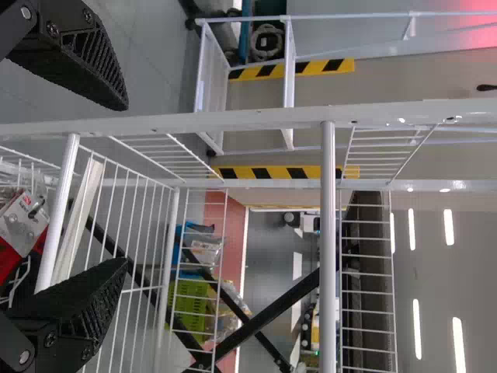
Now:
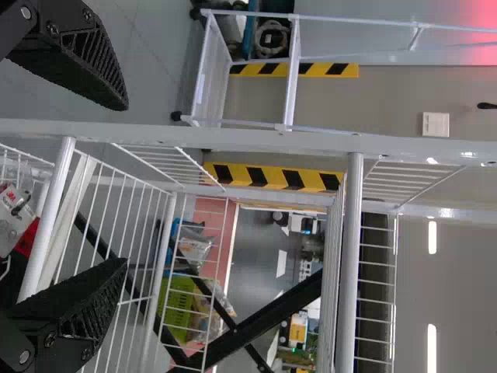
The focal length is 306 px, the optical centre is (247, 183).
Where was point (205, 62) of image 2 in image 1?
[203, 70]
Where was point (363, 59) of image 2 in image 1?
[359, 53]
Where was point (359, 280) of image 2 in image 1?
[357, 255]
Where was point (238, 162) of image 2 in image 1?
[244, 165]
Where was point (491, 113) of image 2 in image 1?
[491, 94]
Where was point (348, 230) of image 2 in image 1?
[324, 191]
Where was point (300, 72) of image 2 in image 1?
[297, 71]
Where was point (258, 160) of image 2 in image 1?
[260, 160]
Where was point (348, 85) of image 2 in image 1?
[345, 79]
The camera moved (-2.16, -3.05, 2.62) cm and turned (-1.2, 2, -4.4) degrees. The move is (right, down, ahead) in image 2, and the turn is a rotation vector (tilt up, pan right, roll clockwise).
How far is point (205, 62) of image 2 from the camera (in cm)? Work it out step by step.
Same point in image 1: (203, 70)
Lens distortion: small
Without the rotation = (203, 70) rotated by (1.2, -2, 4.4) degrees = (201, 59)
Parallax in x = 201 − 205 = -4 px, too small to triangulate
Depth by eye ≈ 151.0 cm
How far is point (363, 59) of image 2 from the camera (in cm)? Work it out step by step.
Same point in image 1: (359, 53)
Lens distortion: small
Without the rotation = (359, 53) rotated by (1.2, -2, 4.4) degrees = (358, 56)
Parallax in x = 358 − 363 = -5 px, too small to triangulate
Depth by eye ≈ 162.4 cm
